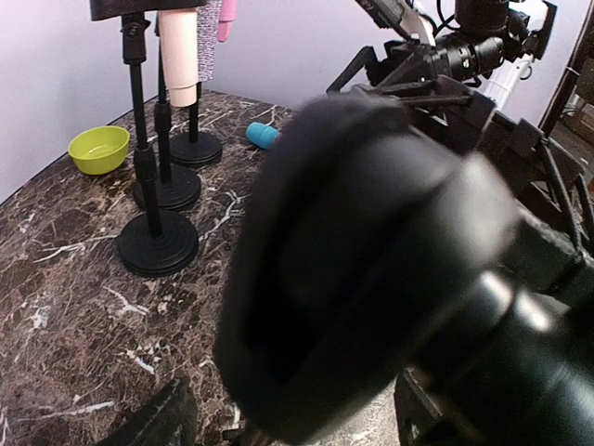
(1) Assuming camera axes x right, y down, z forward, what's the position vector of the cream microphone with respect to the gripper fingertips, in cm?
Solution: (-9.3, -21.8, 12.3)
